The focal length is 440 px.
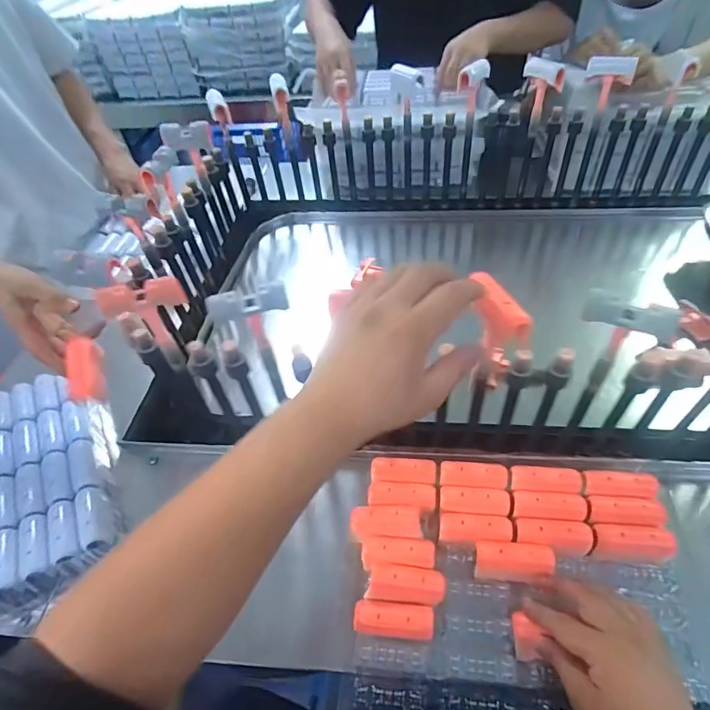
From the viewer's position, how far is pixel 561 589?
389 millimetres

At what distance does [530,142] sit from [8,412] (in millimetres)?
972

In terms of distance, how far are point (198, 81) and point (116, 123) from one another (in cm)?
38.5

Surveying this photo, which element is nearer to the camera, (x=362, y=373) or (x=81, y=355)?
(x=362, y=373)

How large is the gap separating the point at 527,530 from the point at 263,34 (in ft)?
6.077

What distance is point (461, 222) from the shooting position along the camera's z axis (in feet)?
3.332

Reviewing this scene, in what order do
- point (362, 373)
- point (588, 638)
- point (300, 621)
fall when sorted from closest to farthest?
point (362, 373)
point (588, 638)
point (300, 621)

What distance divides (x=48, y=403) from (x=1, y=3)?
28.61 inches

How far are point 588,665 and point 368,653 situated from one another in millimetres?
192

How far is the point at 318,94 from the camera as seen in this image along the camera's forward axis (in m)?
1.002

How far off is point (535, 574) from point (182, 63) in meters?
2.031

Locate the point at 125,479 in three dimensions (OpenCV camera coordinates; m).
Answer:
(-0.303, 0.167, 0.594)

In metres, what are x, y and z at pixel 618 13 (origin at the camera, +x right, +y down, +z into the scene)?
(0.639, -0.815, 1.098)

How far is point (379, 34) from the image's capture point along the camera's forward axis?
1155 mm

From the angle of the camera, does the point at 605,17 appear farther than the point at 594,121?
Yes

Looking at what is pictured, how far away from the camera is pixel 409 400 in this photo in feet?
0.971

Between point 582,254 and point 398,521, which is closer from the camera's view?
point 398,521

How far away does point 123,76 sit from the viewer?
1817mm

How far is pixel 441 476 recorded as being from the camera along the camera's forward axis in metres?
0.505

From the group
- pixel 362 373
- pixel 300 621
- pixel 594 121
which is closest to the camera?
pixel 362 373

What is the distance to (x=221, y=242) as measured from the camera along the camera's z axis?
895mm

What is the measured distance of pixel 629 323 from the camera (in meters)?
0.364

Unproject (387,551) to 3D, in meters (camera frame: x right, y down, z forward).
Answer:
(0.035, 0.205, 0.449)
